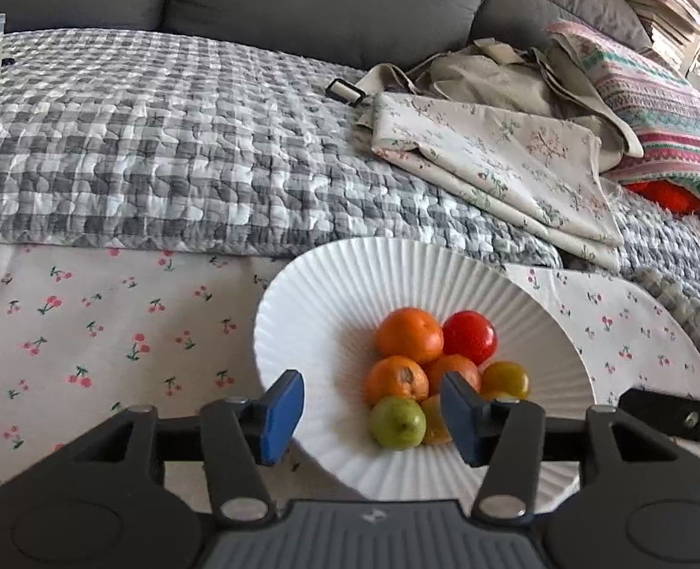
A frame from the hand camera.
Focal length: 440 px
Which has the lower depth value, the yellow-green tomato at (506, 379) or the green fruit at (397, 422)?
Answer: the green fruit
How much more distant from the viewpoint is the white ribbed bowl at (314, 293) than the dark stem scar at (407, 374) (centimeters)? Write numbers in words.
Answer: four centimetres
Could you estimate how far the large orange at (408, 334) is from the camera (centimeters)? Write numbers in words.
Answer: twenty-six centimetres
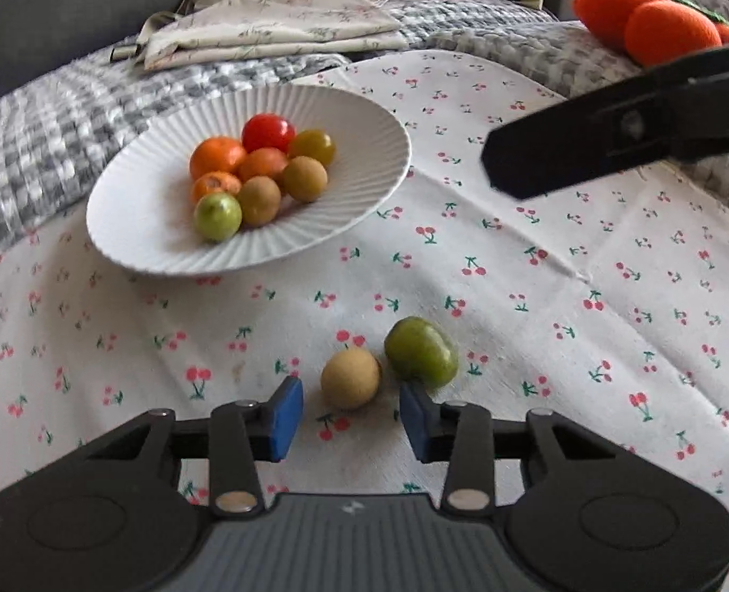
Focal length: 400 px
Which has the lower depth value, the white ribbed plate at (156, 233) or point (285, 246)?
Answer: point (285, 246)
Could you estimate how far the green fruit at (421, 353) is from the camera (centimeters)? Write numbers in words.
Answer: sixteen centimetres
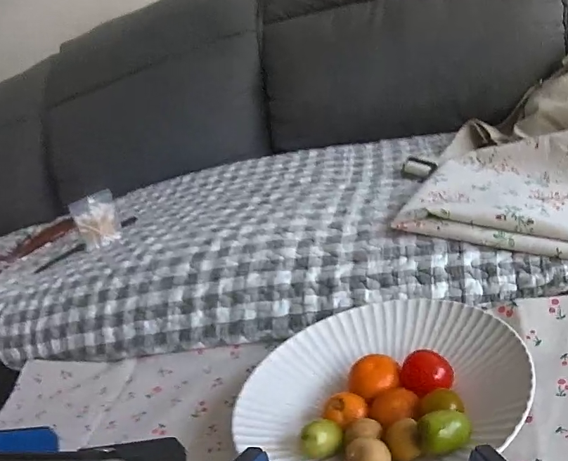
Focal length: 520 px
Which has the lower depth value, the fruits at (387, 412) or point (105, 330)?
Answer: the fruits at (387, 412)
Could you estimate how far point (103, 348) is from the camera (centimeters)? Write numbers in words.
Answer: fifty-nine centimetres
